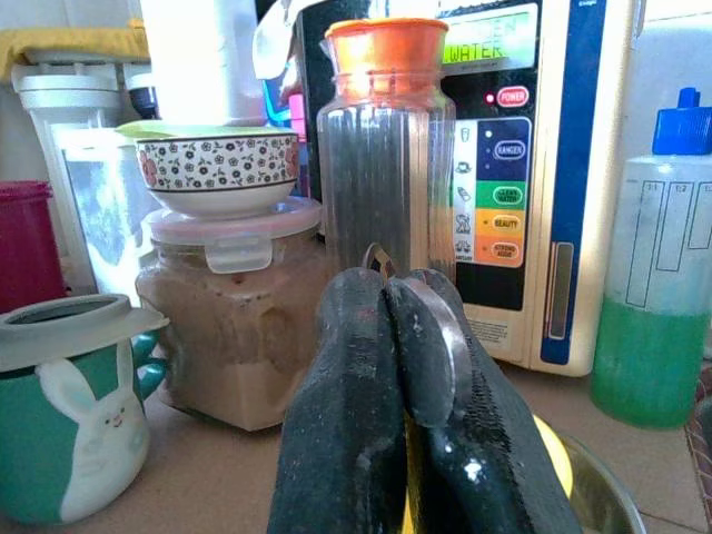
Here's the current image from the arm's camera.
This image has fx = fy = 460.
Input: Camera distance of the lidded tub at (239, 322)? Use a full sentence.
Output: The camera sees the lidded tub at (239, 322) at a depth of 26.3 centimetres.
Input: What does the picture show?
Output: A dark gripper holds a thin metal object over a counter with a rabbit mug, a jar of brown powder with a bowl on top, a clear pitcher, a water machine and a bottle of green liquid.
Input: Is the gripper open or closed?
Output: The gripper is closed, with its dark fingers together around a thin metal object.
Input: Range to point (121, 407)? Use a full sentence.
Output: The camera sees point (121, 407) at a depth of 23.5 centimetres.
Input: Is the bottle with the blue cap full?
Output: No, it is only partly filled with green liquid.
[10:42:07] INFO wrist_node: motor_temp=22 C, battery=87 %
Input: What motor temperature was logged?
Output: The logged motor temperature was 22 C.
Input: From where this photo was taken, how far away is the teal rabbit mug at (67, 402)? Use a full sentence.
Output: Looking through the camera, the teal rabbit mug at (67, 402) is about 21.3 centimetres away.
